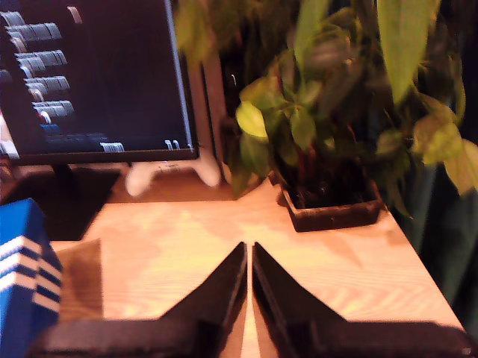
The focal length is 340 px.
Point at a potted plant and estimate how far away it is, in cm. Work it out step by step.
Pixel: (347, 110)
Endpoints: (237, 124), (464, 96)
Span in pixels = √((464 - 237)² + (124 - 96)²) = 229 px
True span ≈ 24.1 cm
Distance from the camera = focal length × true span / span in pixels = 340 × 24.1 / 229 = 35.8 cm
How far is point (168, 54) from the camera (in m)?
0.38
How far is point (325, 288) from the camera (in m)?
0.40
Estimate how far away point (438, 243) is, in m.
0.71
